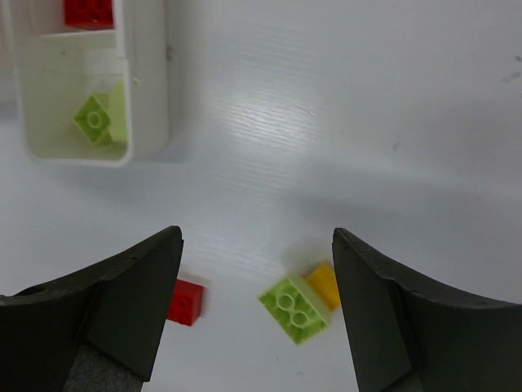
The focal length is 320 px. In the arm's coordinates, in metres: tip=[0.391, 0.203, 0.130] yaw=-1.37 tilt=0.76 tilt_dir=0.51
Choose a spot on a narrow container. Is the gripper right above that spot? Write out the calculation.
Narrow container: pixel (151, 90)
Going straight down, the gripper lands at: (300, 197)
Gap right in the picture ≈ -0.110 m
Gap up in the picture ≈ 0.083 m
Picture right, in the arm's axes = (cos(yaw), sin(yaw)) = (cos(-1.37), sin(-1.37)) = (0.199, -0.980)
Picture up, in the arm's axes = (-sin(yaw), cos(yaw)) = (0.980, 0.199)
Move = gap right × picture right + gap up × picture up = -0.110 × (0.199, -0.980) + 0.083 × (0.980, 0.199) = (0.059, 0.124) m
Target = tip + move = (0.391, 0.203) + (0.059, 0.124) = (0.450, 0.327) m
Length of the move = √(0.059² + 0.124²) = 0.137 m
Lined up (within 0.02 m)? 0.137 ≥ 0.02, so no
